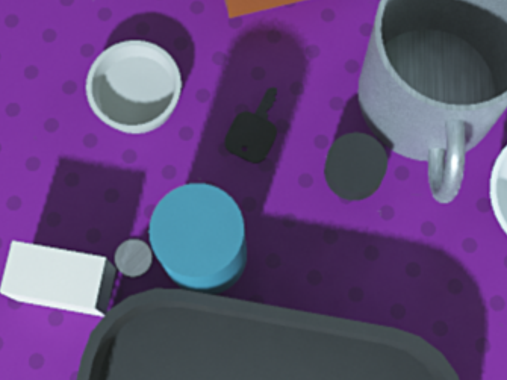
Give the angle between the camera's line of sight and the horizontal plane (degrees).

78 deg

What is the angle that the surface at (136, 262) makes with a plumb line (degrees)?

90 deg

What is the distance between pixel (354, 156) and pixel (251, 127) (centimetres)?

6.8 centimetres

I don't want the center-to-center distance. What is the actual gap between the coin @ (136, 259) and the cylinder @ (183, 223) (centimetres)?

0.7 centimetres

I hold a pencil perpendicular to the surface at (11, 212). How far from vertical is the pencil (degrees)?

0 deg

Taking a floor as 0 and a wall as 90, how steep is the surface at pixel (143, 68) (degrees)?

0 deg

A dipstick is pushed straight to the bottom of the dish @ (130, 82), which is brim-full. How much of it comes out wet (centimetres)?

1.3 centimetres

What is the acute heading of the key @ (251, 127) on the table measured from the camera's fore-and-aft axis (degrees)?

30 deg

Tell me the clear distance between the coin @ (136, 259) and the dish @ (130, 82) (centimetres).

6.5 centimetres

